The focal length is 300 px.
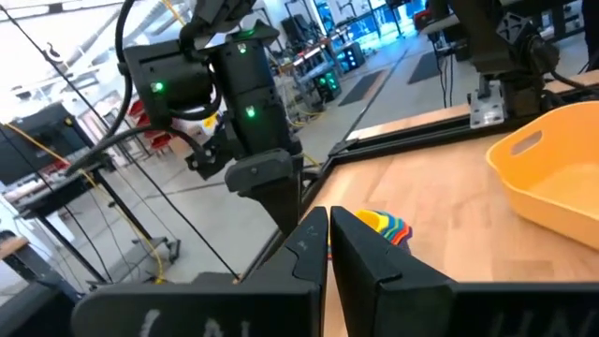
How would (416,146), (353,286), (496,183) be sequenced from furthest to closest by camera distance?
(416,146) → (496,183) → (353,286)

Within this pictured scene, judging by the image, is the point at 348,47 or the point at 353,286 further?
the point at 348,47

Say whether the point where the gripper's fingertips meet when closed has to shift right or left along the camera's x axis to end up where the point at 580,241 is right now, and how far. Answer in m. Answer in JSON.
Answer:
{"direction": "right", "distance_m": 0.253}

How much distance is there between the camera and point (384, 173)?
57.1cm

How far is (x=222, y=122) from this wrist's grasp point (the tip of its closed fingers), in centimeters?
23.4

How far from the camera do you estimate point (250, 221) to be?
275.3cm

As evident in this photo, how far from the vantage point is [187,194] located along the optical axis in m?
4.303

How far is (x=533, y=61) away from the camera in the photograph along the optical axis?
0.442 m

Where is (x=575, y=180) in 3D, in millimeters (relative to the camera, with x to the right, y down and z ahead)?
(316, 10, 347)

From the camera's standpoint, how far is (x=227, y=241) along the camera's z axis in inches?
103.10

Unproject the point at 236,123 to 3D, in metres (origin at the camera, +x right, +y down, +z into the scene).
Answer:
(-0.066, -0.049, 0.305)

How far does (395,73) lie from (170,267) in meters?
4.099

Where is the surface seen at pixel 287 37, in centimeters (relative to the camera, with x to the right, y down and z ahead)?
(-24.0, -227.9, 515.5)

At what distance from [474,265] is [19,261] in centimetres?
314.1

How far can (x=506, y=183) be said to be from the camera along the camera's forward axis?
32.3 centimetres

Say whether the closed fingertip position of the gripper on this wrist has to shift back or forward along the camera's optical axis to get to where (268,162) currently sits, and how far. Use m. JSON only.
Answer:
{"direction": "forward", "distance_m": 0.139}

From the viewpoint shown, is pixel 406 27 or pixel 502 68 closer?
pixel 502 68

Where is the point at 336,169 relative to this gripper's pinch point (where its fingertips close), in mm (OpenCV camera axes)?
(67, -23, 567)

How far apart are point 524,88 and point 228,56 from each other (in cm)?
45.3

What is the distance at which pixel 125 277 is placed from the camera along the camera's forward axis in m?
2.877

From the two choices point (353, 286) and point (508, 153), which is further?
point (508, 153)

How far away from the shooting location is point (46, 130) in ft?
8.598

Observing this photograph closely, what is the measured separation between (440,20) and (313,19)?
485.1 centimetres

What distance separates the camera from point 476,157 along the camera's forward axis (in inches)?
18.95

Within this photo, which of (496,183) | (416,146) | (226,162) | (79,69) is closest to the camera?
(226,162)

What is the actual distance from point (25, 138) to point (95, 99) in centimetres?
233.1

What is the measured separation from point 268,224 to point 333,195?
6.658ft
